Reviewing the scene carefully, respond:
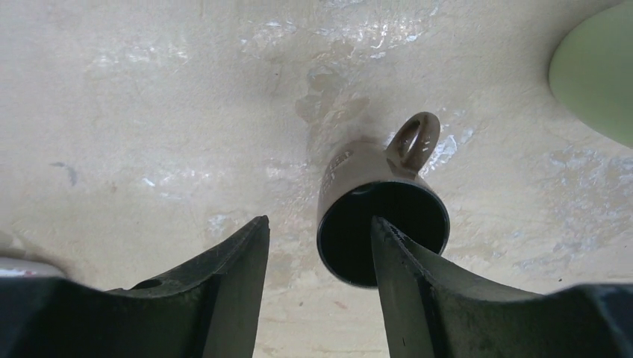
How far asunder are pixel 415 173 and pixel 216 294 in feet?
0.375

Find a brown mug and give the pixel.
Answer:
[381, 212]

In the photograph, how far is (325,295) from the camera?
294 millimetres

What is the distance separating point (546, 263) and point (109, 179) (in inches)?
14.53

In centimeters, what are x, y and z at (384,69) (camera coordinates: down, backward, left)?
(-7.3, -20.8, -4.0)

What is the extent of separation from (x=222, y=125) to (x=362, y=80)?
0.323ft

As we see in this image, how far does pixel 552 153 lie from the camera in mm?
240

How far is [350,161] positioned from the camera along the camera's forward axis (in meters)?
0.176

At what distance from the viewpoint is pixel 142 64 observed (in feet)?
0.654

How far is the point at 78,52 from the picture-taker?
19.5 cm

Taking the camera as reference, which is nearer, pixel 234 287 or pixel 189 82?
pixel 234 287

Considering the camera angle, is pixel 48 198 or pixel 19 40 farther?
pixel 48 198

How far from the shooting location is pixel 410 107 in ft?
0.722

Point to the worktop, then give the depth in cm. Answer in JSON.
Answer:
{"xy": [149, 112], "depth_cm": 21.3}

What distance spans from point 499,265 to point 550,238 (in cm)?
4.8

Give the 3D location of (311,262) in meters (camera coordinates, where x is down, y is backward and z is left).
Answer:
(0.068, -0.276, 0.009)

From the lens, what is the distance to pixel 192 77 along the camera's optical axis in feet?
0.671

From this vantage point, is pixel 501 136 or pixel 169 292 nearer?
pixel 169 292

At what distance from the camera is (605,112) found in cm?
16.9
